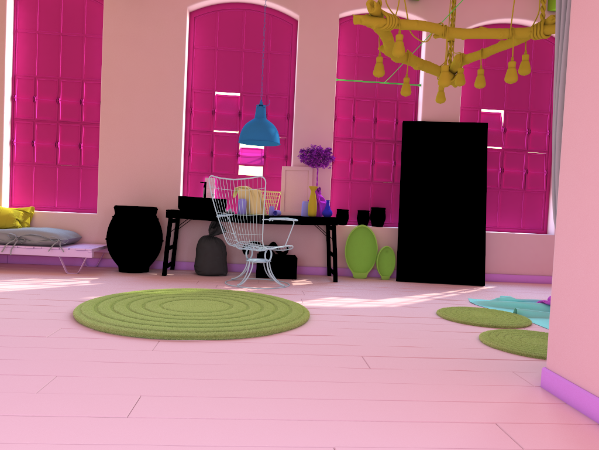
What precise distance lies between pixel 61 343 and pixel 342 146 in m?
5.03

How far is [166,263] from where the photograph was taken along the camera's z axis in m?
6.39

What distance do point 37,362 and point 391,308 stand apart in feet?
10.3

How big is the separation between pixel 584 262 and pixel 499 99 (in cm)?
565

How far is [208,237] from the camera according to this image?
6.62 meters

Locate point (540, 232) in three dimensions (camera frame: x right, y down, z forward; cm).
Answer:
(355, 3, 766)

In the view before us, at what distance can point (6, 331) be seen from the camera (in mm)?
3423

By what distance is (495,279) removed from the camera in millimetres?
7402

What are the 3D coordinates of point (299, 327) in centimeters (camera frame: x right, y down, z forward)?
(0, 74, 395)

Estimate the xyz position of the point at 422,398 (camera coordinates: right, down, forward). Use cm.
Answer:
(61, 82, 256)

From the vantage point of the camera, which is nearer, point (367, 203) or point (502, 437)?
point (502, 437)

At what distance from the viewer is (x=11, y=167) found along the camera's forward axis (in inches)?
278

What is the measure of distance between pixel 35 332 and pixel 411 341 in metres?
2.57

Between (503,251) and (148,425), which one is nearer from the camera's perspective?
(148,425)

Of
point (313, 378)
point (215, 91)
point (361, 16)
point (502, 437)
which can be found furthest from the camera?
point (215, 91)

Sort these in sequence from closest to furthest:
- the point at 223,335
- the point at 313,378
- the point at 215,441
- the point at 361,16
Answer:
the point at 215,441 → the point at 313,378 → the point at 223,335 → the point at 361,16

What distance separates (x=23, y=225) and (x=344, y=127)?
4.49 m

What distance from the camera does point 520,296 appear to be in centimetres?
609

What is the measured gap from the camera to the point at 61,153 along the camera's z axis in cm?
710

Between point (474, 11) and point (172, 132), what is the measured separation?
14.8ft

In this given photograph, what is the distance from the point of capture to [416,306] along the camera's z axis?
5.10m

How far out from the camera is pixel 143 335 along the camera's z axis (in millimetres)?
3435

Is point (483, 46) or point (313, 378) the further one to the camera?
point (483, 46)
